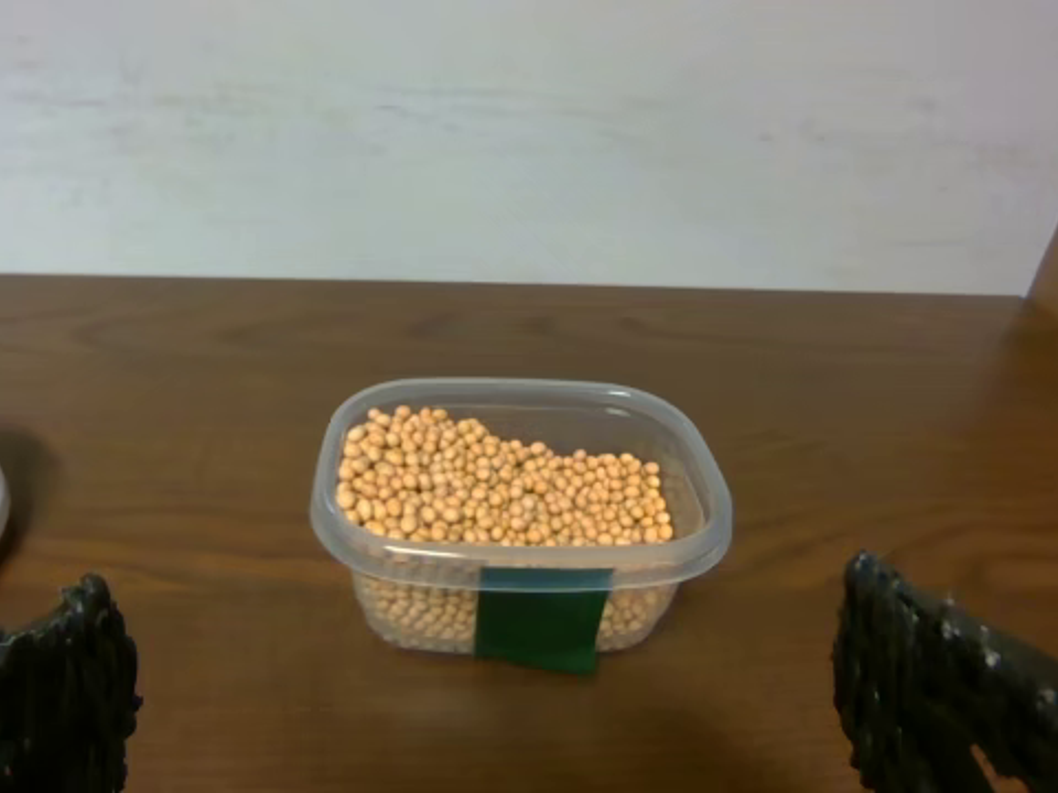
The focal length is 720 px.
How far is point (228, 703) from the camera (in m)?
0.27
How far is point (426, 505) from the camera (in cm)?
27.3
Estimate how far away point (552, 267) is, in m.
0.62
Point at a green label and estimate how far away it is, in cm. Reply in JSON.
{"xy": [543, 622], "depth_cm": 26.8}
